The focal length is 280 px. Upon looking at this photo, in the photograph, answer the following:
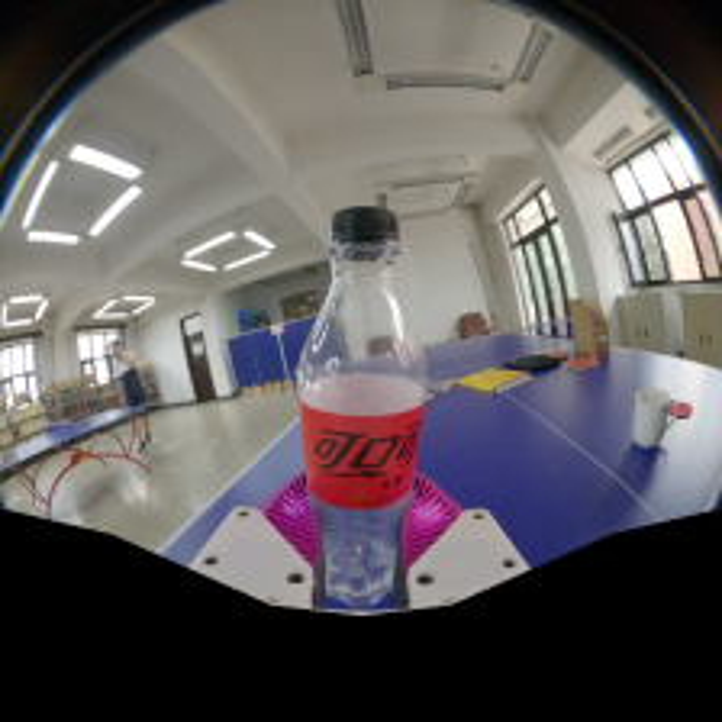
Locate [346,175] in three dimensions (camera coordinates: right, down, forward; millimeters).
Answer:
(-246, -3020, 3897)

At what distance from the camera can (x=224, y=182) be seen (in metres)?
2.80

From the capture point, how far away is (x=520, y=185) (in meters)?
3.67

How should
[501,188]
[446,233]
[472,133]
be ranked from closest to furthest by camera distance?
[472,133] → [501,188] → [446,233]

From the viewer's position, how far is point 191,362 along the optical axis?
770.4 centimetres

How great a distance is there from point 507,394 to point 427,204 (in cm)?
598.7

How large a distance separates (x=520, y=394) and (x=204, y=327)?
8133 mm

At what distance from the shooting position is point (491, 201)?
16.728ft

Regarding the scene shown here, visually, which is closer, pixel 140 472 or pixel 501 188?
pixel 140 472

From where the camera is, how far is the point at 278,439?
862mm

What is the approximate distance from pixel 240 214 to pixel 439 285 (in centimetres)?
466.8

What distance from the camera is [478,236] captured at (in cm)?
614.6

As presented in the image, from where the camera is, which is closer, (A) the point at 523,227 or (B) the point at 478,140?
(B) the point at 478,140

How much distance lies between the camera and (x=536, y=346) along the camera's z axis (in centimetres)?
145.4

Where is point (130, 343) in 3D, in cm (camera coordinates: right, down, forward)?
(-792.8, -58.0, 716.9)

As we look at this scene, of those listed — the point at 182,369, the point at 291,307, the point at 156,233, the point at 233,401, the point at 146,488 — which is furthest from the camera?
the point at 291,307

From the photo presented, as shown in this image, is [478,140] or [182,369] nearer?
[478,140]

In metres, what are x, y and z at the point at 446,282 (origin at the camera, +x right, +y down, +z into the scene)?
(2.034, -1.873, 6.377)

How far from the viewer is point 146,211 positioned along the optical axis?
9.061 feet

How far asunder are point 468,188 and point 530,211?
1.49 m

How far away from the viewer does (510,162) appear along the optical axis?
3.60 m

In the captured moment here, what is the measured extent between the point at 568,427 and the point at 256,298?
996.2 cm

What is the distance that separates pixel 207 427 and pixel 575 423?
5410mm
